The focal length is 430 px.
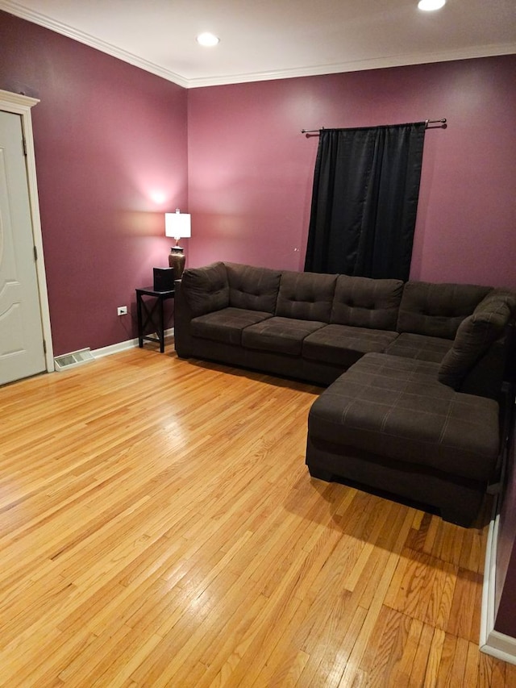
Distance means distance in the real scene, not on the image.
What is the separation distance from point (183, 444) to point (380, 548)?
1312 mm

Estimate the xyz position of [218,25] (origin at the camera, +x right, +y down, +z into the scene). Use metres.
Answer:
(-0.29, -2.37, 3.22)

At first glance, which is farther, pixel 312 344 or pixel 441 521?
pixel 312 344

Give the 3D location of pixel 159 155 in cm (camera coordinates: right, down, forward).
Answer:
(-105, -200, 459)

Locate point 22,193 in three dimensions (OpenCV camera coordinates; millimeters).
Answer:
(-1828, -1173, 3367)

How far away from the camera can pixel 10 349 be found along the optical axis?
11.5 ft

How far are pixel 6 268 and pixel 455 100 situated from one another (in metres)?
3.92

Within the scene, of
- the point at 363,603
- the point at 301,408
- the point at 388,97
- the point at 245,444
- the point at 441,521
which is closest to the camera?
the point at 363,603

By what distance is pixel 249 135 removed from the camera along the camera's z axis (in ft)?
15.1

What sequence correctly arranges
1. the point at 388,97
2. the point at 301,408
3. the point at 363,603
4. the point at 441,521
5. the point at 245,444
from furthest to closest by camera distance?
the point at 388,97 → the point at 301,408 → the point at 245,444 → the point at 441,521 → the point at 363,603

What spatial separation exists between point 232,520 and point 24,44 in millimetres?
3608

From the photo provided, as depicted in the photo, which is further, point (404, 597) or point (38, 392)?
point (38, 392)

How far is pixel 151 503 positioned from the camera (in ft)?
7.11

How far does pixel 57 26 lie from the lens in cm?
332

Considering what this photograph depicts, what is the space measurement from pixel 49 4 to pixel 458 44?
3050 mm

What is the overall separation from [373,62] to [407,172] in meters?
1.00

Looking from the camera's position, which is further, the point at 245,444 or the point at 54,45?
the point at 54,45

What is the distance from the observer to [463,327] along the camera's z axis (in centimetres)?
233

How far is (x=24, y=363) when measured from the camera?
364cm

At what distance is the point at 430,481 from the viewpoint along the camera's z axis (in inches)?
80.8

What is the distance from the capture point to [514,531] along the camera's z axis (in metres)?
1.45

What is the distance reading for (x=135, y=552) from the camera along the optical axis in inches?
73.3

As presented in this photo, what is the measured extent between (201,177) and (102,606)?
4.47 meters
